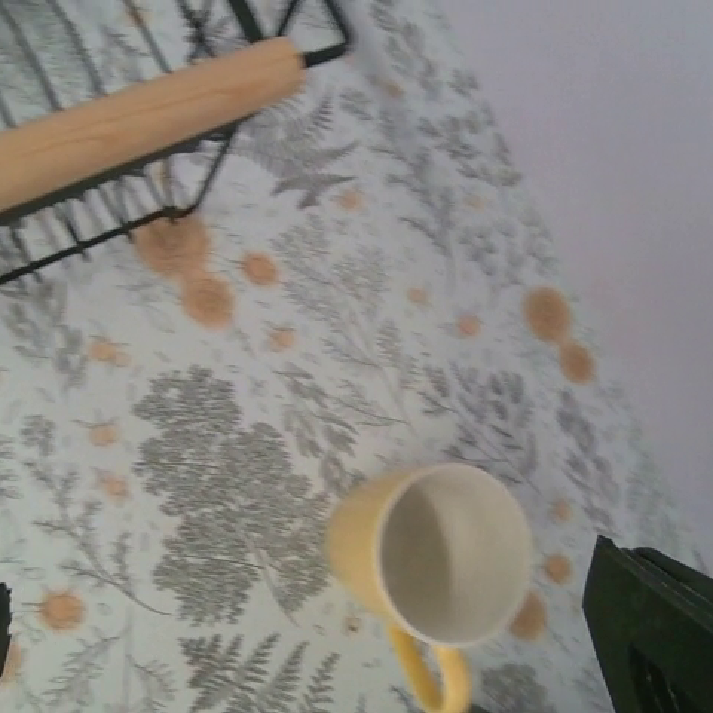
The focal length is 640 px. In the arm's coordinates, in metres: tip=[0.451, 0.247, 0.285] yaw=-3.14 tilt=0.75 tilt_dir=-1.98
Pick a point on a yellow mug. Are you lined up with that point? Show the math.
Yellow mug: pixel (437, 557)
Where the gripper would land if lowered straight down: (145, 534)
Error right in the image ≈ 0.145 m
Error up in the image ≈ -0.011 m
Image right, in the arm's axes = (cos(yaw), sin(yaw)) = (cos(-3.14), sin(-3.14)) = (-1.000, -0.002)
Image up, in the arm's axes = (-sin(yaw), cos(yaw)) = (0.002, -1.000)
Move = error right × image right + error up × image up = 0.145 × (-1.000, -0.002) + (-0.011) × (0.002, -1.000) = (-0.145, 0.011) m
Goal = tip + move = (0.451, 0.247) + (-0.145, 0.011) = (0.306, 0.258) m
Distance to move = √((-0.145)² + 0.011²) = 0.145 m
Lined up (within 0.02 m)? 0.145 ≥ 0.02, so no
